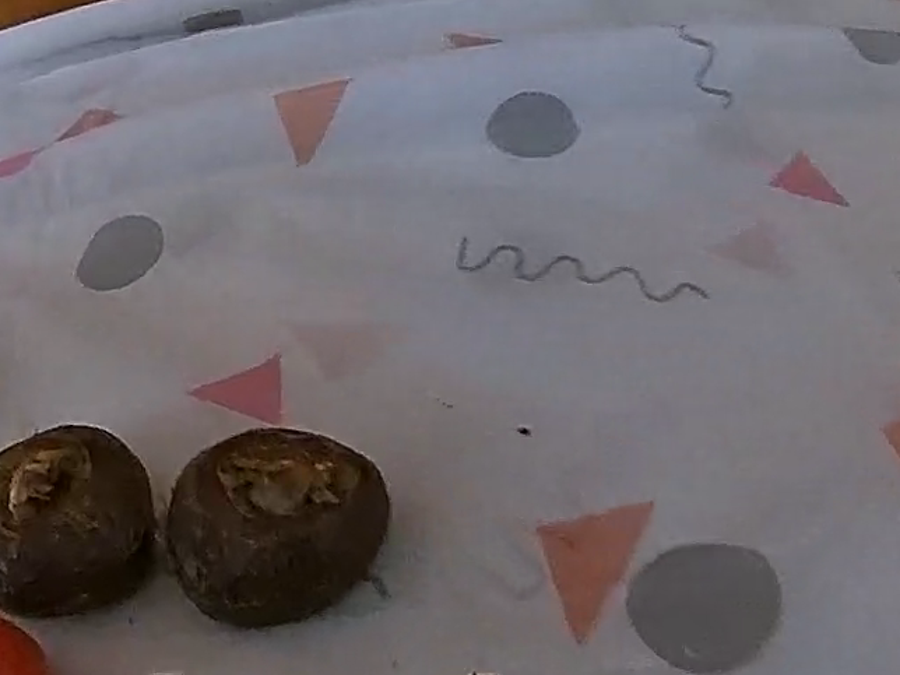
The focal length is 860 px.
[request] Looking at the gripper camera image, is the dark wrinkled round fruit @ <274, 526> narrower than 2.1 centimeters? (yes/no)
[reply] no
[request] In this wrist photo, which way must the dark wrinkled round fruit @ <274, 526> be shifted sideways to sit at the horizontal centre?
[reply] right
